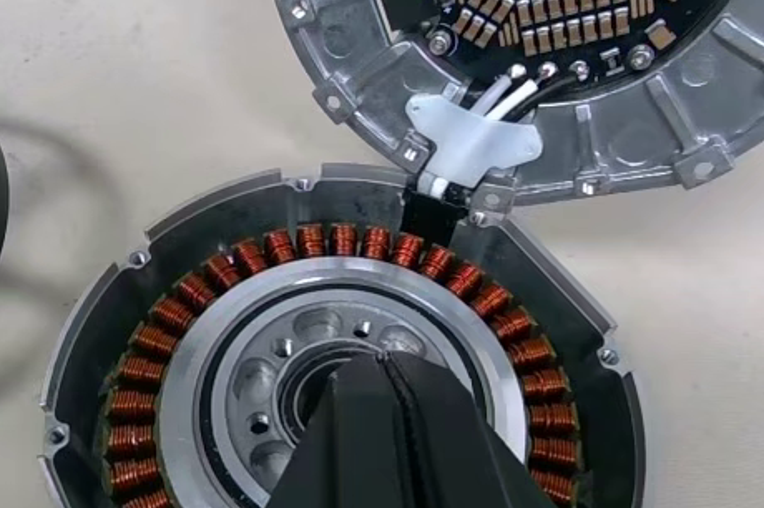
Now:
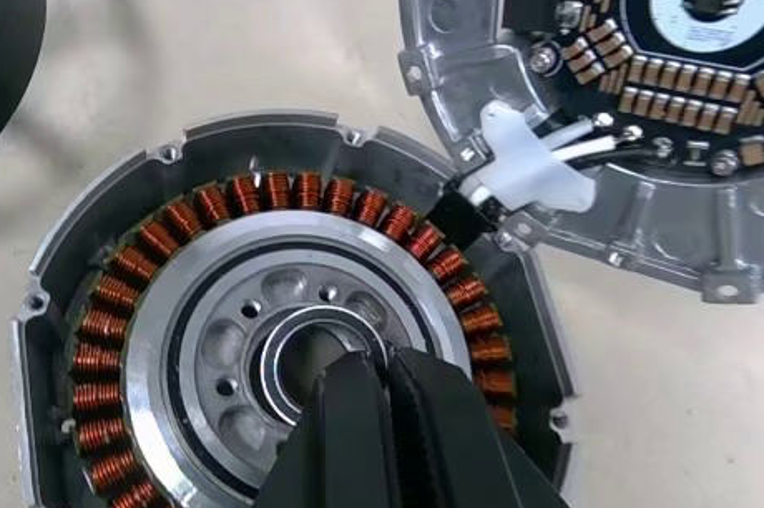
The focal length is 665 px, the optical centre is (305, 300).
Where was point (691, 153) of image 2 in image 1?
[608, 63]
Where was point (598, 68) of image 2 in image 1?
[491, 28]
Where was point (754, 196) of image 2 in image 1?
[682, 73]
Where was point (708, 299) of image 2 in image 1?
[690, 185]
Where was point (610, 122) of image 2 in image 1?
[523, 69]
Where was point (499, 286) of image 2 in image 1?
[494, 263]
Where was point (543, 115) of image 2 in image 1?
[462, 89]
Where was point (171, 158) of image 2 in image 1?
[142, 262]
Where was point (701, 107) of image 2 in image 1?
[596, 18]
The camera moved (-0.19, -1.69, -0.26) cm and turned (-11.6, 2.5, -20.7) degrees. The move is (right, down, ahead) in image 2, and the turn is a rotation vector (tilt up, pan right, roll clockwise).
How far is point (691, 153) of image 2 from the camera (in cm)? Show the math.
Same point in image 1: (608, 63)
Lens distortion: small
Corrected for the turn = (608, 63) rotated by (11.6, -2.5, 20.7) degrees = (688, 38)
Shift in y = 38 − 153 = -115 px
Pixels from centre = 38 − 300 = -262 px
Depth = (focal length × move down − pixels from centre × move ahead) / shift = (665 × (-1.69) − (-262) × (-0.26)) / (-115) = (-1123.85 − 68.12) / (-115) = -1191.97 / (-115) = 10.4 cm
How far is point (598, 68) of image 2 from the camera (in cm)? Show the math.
Same point in image 1: (491, 28)
Lens distortion: small
Corrected for the turn = (491, 28) rotated by (11.6, -2.5, 20.7) degrees = (593, -47)
Shift in y = -47 − 68 = -115 px
Pixels from centre = -47 − 300 = -347 px
Depth = (focal length × move down − pixels from centre × move ahead) / shift = (665 × (-1.69) − (-347) × (-0.26)) / (-115) = (-1123.85 − 90.22) / (-115) = -1214.07 / (-115) = 10.6 cm
